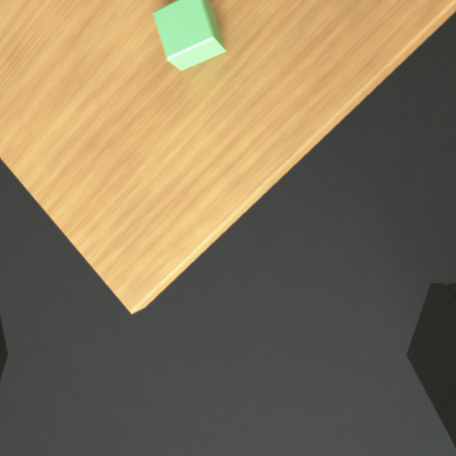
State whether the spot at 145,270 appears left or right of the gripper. Left
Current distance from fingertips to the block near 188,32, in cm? 27.1 cm
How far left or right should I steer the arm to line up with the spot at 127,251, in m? 0.029 m left
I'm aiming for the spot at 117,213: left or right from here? Left
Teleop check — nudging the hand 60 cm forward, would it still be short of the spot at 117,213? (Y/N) N
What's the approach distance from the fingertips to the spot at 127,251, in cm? 24.6 cm
